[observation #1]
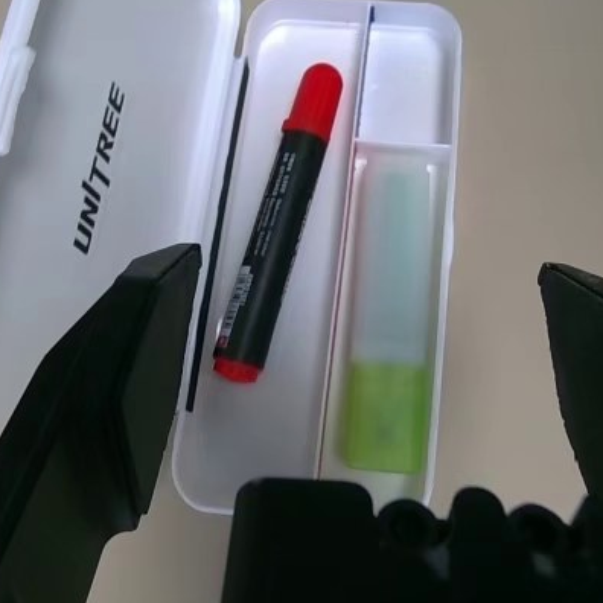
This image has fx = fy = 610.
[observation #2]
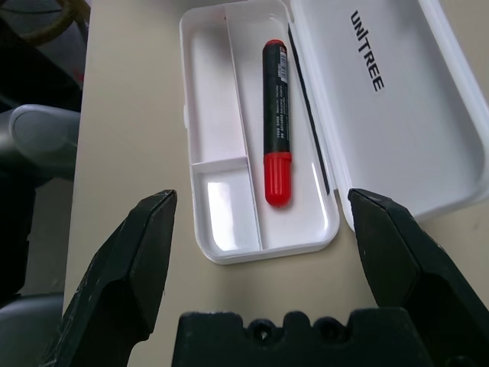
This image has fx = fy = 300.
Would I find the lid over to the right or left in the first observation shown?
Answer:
Left.
